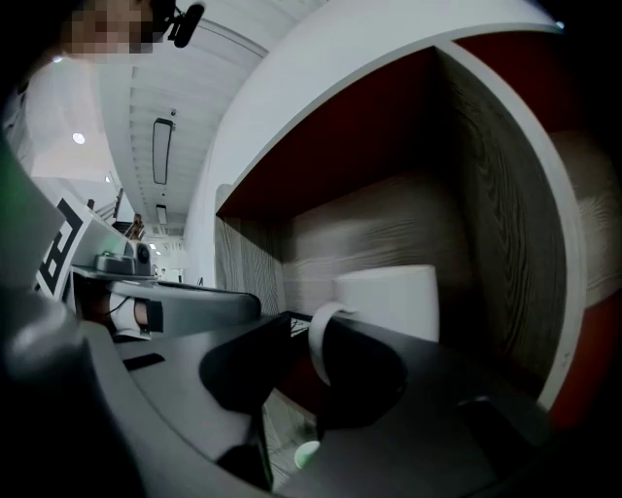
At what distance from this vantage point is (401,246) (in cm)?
15.6

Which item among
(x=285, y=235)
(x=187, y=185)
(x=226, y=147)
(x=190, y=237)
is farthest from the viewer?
(x=187, y=185)

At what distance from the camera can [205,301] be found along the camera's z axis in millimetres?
78

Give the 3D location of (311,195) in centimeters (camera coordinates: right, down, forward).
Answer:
(0.1, -7.2, 19.9)

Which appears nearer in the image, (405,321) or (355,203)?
(405,321)

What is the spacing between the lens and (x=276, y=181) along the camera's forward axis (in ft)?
0.51

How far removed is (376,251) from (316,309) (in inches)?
5.49

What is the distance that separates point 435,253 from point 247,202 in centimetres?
24.3

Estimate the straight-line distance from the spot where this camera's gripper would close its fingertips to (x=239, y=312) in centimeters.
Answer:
4.6

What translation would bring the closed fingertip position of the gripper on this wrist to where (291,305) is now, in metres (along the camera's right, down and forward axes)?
(-0.032, 0.066, 0.172)

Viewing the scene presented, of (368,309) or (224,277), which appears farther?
(224,277)

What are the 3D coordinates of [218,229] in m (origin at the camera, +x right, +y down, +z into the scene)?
(-0.148, -0.028, 0.213)

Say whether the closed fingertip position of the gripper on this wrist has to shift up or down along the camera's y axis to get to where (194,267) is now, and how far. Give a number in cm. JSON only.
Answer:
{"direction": "down", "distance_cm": 19.6}

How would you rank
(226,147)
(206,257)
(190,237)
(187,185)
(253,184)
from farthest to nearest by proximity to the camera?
(187,185)
(190,237)
(206,257)
(226,147)
(253,184)

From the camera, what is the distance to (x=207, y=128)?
1.32 m

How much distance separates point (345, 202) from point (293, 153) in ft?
0.38

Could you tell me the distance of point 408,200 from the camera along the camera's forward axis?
0.494ft

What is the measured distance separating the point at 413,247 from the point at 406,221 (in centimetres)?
3.1

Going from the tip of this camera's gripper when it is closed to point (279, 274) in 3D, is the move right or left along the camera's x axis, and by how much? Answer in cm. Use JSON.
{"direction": "left", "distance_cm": 5.6}

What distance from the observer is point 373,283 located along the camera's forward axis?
90 mm

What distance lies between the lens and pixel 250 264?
247 mm

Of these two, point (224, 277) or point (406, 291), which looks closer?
point (406, 291)

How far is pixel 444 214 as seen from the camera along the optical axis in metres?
0.12

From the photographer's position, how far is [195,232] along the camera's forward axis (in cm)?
141.6

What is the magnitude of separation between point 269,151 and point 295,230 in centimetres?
17.4

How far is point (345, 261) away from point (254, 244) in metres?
0.16

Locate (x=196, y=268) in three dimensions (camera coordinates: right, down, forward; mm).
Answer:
(-1172, 235, 1287)
